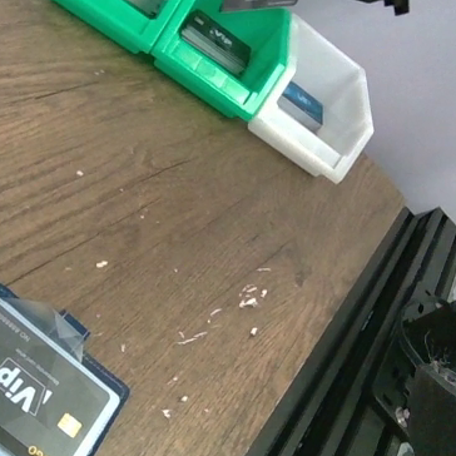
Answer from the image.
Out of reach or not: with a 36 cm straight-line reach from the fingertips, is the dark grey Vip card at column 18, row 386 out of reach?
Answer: no
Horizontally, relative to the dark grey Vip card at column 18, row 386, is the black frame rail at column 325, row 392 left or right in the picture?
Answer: right
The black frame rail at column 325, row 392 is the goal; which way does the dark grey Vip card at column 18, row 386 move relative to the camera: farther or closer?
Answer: farther
